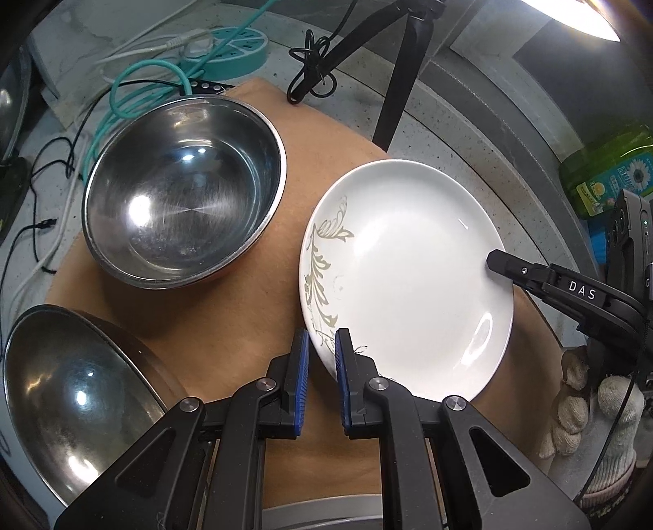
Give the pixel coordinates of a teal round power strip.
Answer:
(241, 45)

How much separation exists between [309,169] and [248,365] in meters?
0.140

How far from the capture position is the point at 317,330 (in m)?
0.128

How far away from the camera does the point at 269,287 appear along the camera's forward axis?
150 mm

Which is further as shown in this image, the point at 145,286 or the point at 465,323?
the point at 465,323

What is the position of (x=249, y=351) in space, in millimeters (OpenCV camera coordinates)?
(-43, 48, 140)

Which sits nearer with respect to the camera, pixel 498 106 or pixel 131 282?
pixel 131 282

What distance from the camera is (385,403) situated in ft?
0.227

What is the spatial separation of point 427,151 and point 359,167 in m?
0.170

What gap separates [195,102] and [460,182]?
0.952 ft

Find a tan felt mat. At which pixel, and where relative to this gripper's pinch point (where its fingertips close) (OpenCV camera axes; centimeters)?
[229,318], offset (-5.5, -0.6, 1.0)

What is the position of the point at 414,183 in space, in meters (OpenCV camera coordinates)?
(0.070, -0.066, 0.171)

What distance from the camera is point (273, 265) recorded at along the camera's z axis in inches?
6.04

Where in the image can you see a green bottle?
(604, 171)

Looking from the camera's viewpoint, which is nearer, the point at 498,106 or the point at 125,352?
the point at 125,352

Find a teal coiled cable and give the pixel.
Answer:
[135, 94]

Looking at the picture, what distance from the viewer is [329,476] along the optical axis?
0.434 ft

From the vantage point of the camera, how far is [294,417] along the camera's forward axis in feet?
0.222

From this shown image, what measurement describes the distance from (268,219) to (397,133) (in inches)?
9.15

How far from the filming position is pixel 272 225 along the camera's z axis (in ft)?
0.520

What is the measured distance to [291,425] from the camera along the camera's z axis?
6.5 cm
